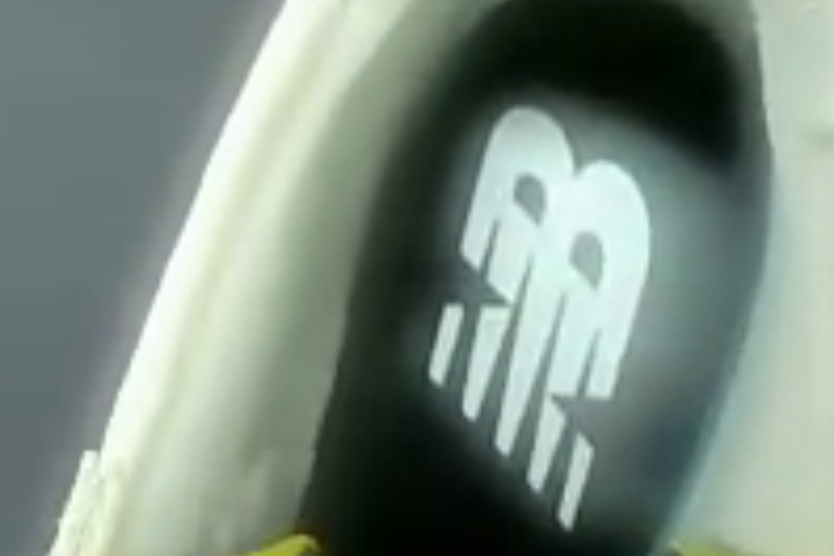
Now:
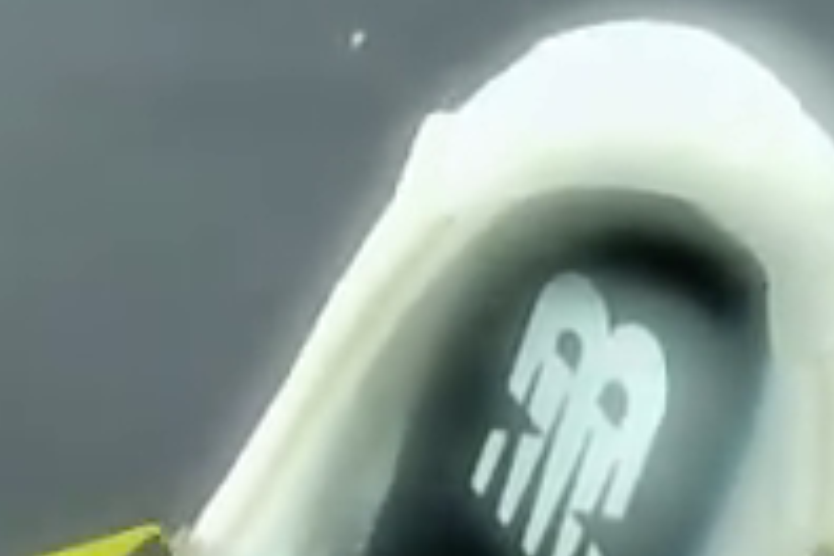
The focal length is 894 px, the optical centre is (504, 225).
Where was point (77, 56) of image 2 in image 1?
out of view
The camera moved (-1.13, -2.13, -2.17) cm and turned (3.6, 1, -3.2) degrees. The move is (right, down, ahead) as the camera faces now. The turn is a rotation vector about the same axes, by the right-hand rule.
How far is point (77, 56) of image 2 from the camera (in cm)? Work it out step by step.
Same point in image 1: out of view, so can't triangulate
Estimated depth ≈ 20.2 cm
